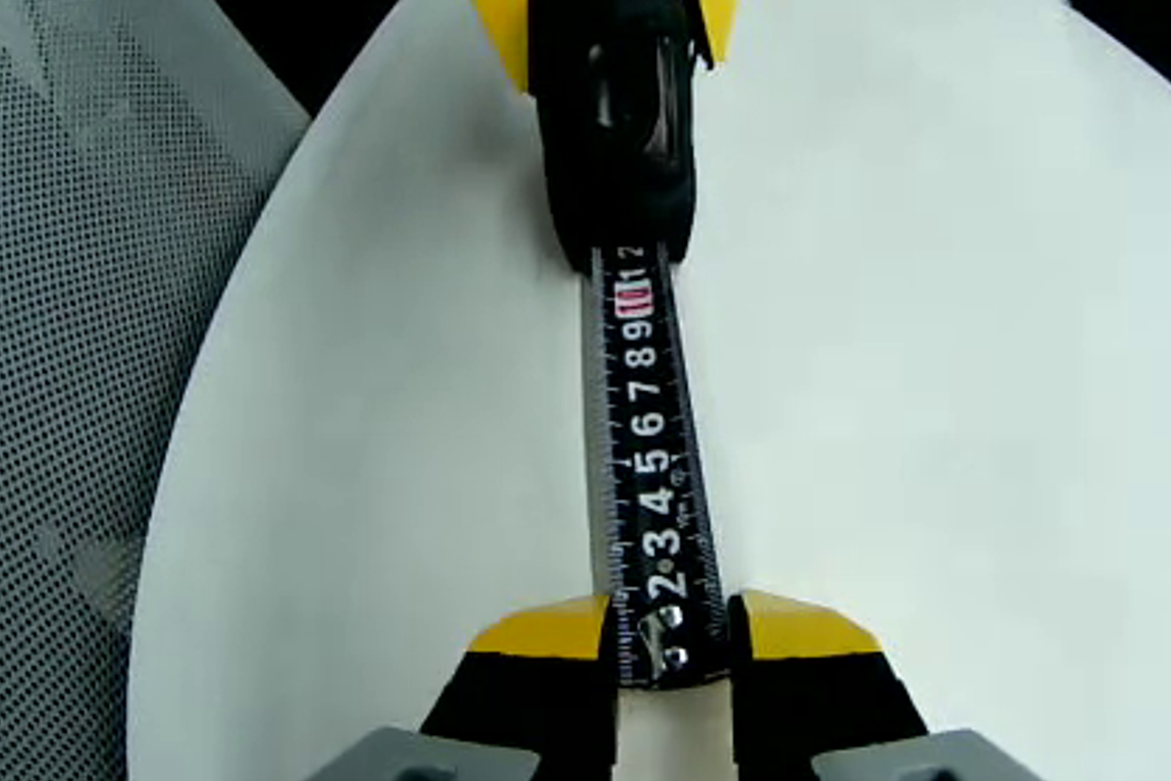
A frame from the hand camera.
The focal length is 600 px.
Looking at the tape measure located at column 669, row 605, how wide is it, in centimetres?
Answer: 2.1 centimetres
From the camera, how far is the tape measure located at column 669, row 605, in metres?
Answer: 0.111 metres
